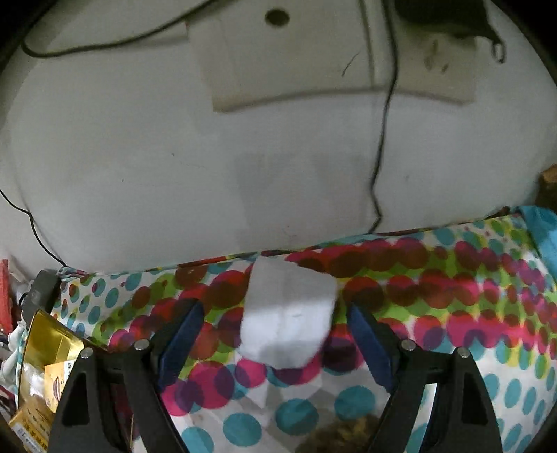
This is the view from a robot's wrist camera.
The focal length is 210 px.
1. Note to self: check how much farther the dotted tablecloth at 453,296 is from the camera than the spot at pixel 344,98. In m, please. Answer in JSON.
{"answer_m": 0.022}
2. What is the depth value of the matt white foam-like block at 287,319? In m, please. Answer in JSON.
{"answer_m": 0.097}
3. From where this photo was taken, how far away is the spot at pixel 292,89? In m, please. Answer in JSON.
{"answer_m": 0.089}
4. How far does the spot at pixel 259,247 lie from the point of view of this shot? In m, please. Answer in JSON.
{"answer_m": 0.180}
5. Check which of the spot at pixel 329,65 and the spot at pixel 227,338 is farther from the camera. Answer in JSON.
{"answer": "spot at pixel 227,338"}
